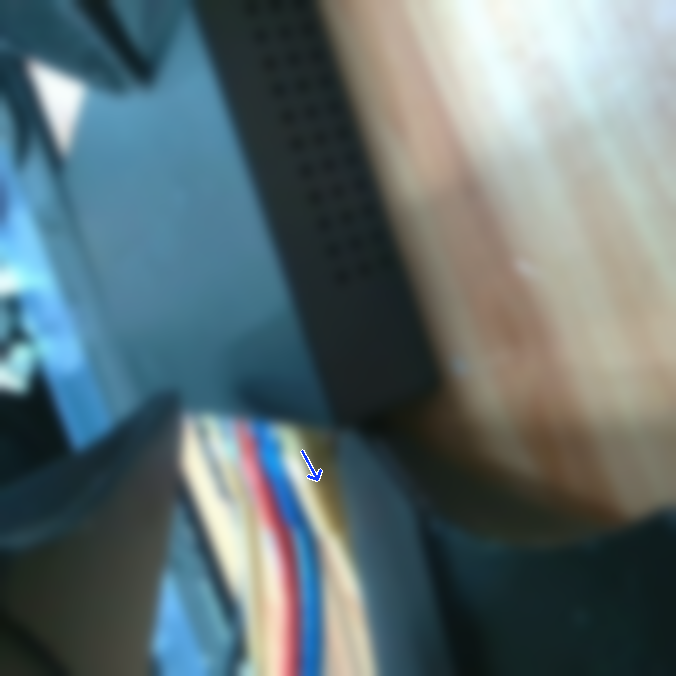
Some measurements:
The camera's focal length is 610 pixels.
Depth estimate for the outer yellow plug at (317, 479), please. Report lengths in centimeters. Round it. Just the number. 14
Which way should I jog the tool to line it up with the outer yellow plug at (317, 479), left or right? right
